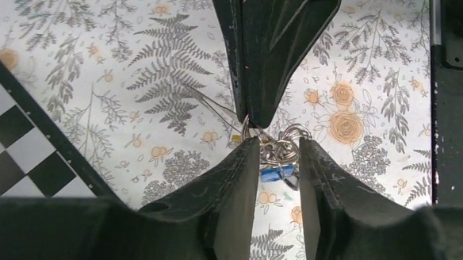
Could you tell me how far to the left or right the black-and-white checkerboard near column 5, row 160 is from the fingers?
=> 0.285 meters left or so.
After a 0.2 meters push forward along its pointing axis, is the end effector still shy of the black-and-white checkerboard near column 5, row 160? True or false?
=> False.
